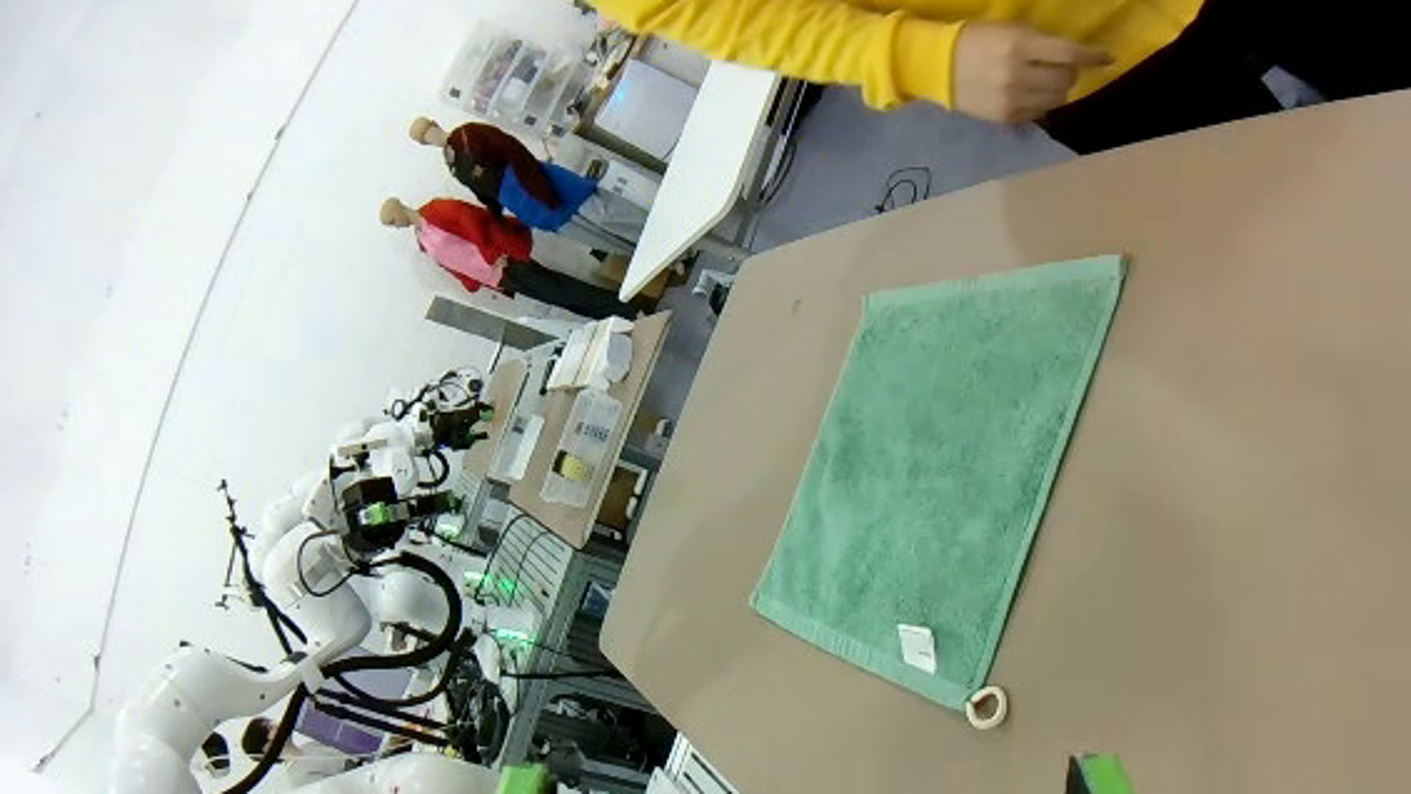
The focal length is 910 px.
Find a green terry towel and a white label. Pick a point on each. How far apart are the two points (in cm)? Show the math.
Green terry towel: at (965, 375), depth ≈ 71.0 cm
White label: at (915, 637), depth ≈ 65.2 cm
Difference across the image ≈ 20.8 cm
Depth difference = 71.0 - 65.2 = 5.8 cm
Straight-line distance = √(difference across the image² + depth difference²) = √(20.8² + 5.8²) = 21.6 cm
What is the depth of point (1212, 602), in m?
0.445
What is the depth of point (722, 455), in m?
1.078
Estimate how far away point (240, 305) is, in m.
3.985
